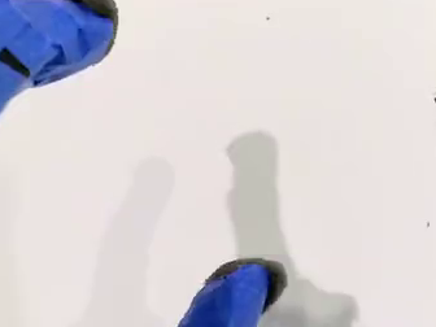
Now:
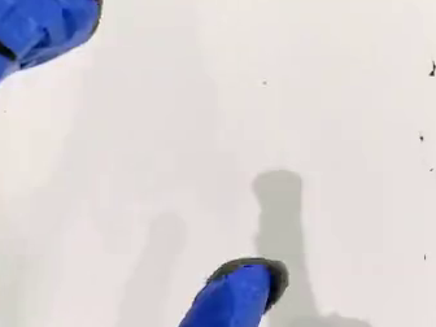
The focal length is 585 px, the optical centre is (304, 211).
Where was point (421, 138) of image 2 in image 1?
[435, 99]
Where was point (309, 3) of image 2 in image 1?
out of view
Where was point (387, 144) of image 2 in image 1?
[399, 100]
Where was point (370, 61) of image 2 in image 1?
[387, 6]
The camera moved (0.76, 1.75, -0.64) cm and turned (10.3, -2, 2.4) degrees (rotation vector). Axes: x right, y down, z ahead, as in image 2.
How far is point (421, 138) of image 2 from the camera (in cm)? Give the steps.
Match in image 1: (435, 99)
Lens distortion: small
Without the rotation = (435, 99) rotated by (-10.3, 2, -2.4) degrees = (451, 199)
Parallax in y = 199 − 138 = 61 px
Pixels from centre = 199 − 211 = -12 px
Depth = (focal length × move down − pixels from centre × move ahead) ÷ parallax = (585 × 1.75 − (-12) × (-0.64)) ÷ 61 = (1023.75 − 7.68) ÷ 61 = 1016.07 ÷ 61 = 16.7 cm
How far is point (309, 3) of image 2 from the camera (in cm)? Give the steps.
Match in image 1: out of view, so can't triangulate
Depth by eye ≈ 19.5 cm
